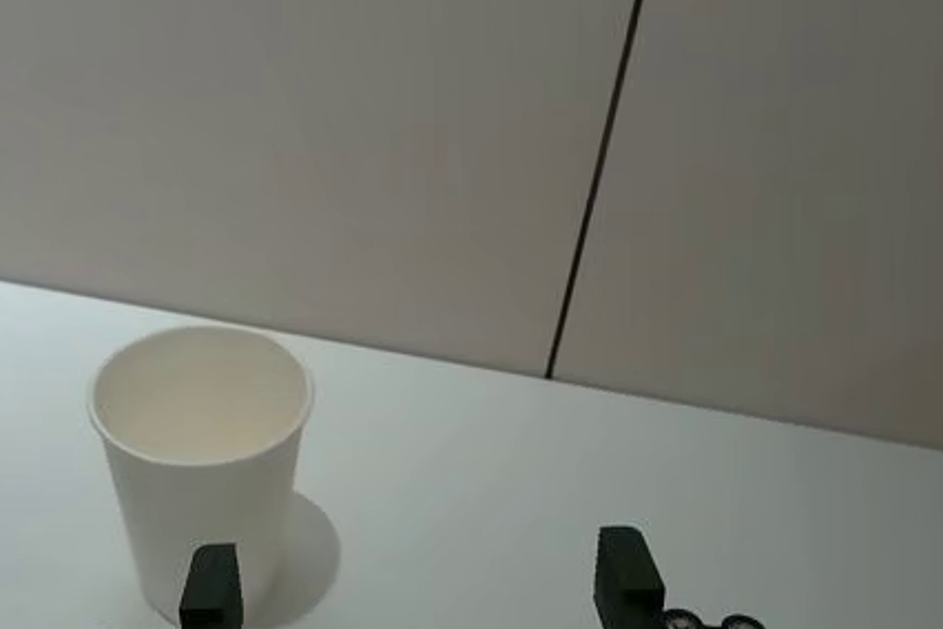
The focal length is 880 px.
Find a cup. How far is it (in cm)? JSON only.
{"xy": [198, 410], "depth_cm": 38.6}
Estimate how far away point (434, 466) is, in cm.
48.5
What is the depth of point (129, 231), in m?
0.545
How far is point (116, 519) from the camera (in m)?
0.430
